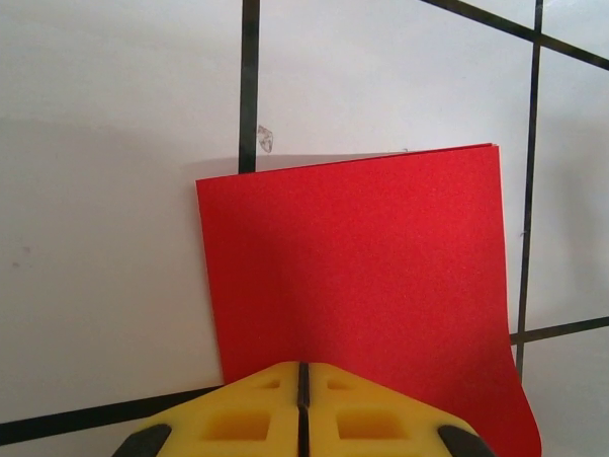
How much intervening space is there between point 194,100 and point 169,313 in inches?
1.71

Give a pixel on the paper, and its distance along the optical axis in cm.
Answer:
[361, 264], 10.2 cm

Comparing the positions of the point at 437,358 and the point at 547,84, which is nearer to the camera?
the point at 437,358

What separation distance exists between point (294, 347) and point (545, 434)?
0.379 feet

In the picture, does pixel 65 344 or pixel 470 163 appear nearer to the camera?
pixel 65 344

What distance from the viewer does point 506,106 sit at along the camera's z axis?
12.7cm

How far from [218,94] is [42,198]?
3.9cm

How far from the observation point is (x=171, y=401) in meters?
0.081

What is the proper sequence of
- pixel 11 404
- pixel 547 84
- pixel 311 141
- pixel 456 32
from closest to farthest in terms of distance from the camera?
pixel 11 404 < pixel 311 141 < pixel 456 32 < pixel 547 84

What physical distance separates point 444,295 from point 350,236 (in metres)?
0.038

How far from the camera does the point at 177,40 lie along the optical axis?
79 mm

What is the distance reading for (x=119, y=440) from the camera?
77 mm

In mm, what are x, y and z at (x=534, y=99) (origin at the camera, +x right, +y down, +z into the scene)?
(77, -43, 134)

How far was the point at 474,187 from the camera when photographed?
4.69 inches

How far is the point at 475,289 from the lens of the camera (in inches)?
4.83

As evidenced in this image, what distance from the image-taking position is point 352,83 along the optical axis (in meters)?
0.099

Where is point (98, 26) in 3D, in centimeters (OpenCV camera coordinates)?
(-3.8, -3.7, 7.2)

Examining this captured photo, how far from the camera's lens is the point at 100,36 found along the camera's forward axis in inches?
2.86
